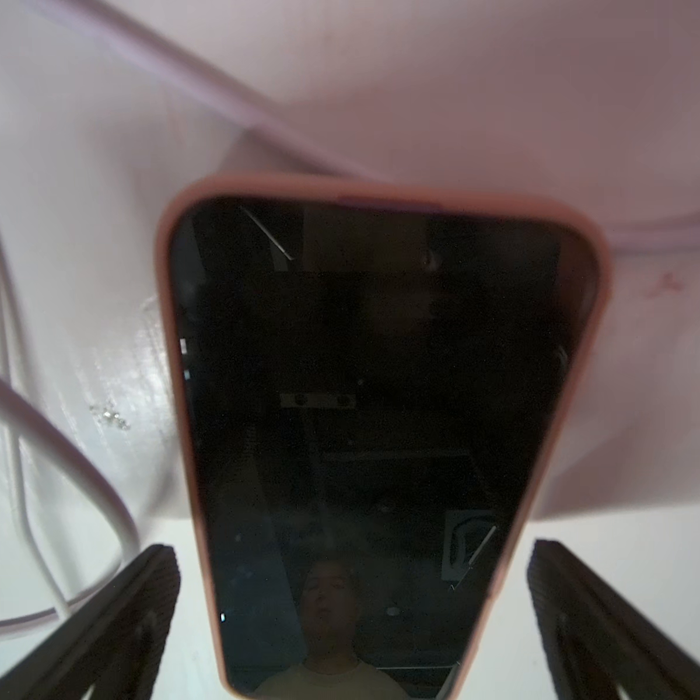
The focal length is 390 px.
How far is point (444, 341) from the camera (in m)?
0.08
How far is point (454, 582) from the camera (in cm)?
10.0
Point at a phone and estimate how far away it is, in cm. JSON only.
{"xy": [380, 319], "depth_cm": 7.6}
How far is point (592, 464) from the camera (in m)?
0.10
